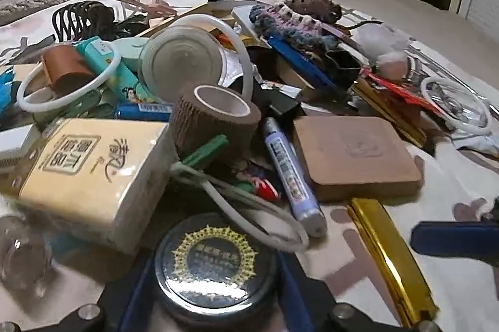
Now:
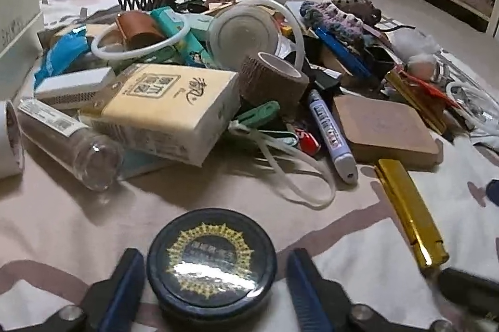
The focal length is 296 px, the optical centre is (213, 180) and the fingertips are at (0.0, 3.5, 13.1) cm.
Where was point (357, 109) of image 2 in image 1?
[322, 136]
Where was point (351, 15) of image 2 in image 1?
[307, 16]
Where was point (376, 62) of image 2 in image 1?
[340, 70]
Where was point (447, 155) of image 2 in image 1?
[429, 173]
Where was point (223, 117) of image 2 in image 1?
[154, 186]
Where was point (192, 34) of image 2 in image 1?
[125, 66]
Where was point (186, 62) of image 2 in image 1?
[118, 103]
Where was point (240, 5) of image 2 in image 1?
[174, 26]
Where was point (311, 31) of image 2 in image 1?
[263, 40]
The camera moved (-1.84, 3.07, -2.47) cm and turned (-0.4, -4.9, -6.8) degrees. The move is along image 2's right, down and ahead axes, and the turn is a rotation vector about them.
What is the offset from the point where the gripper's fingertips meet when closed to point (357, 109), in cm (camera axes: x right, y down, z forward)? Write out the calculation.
Same point in image 1: (322, 136)
Lens distortion: too large to triangulate
Estimated depth ~ 19.1 cm
Right of the camera ~ 10.3 cm
Down from the camera ~ -5.1 cm
Offset = (right, down, depth) - fingertips = (10.3, -5.1, 19.1) - (0.0, 3.5, 13.1) = (10.3, -8.6, 6.0) cm
Between the fingers? no
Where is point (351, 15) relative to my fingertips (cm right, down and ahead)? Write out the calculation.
Same point in image 1: (307, 16)
Lens distortion: too large to triangulate
Estimated depth ~ 23.3 cm
Right of the camera ~ 13.4 cm
Down from the camera ~ -16.1 cm
Offset = (right, down, depth) - fingertips = (13.4, -16.1, 23.3) - (0.0, 3.5, 13.1) = (13.4, -19.6, 10.2) cm
Between the fingers? no
